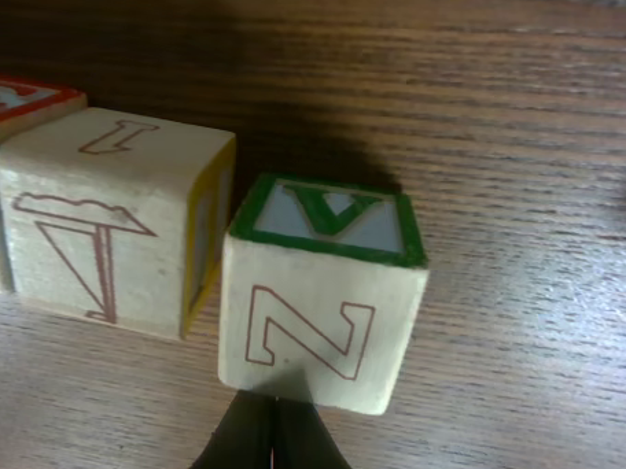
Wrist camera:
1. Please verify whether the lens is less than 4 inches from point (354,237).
Yes.
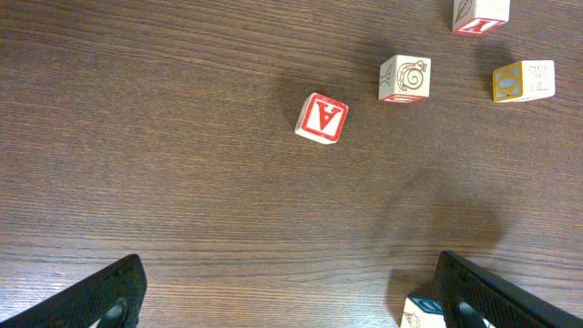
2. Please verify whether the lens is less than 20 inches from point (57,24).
Yes.
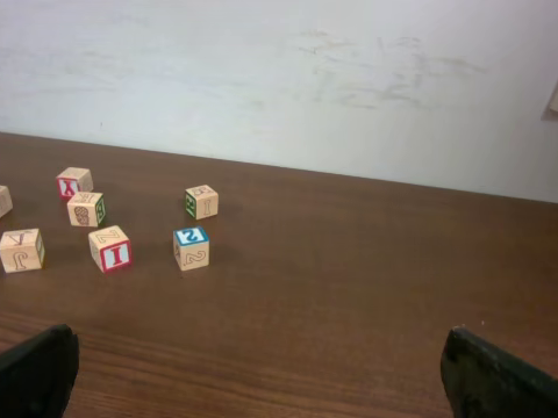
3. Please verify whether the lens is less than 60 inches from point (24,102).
Yes.
